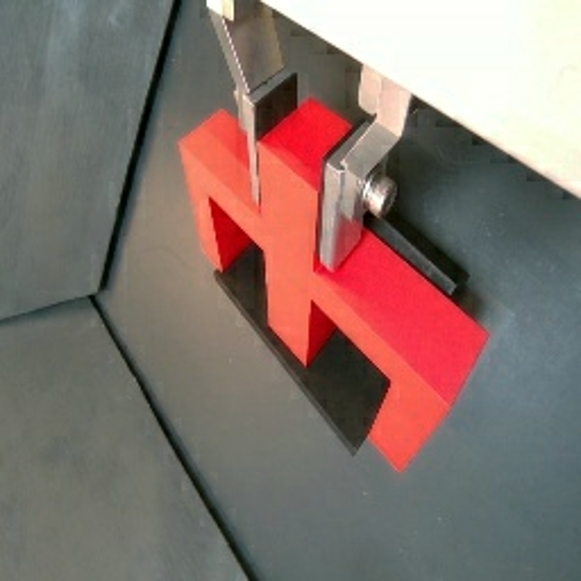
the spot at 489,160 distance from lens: 17.5 centimeters
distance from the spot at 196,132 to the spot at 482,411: 18.7 centimeters
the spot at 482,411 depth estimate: 18.4 centimeters
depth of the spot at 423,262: 14.9 centimeters
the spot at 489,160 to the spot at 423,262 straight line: 6.4 centimeters
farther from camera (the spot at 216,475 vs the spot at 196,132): The spot at 216,475
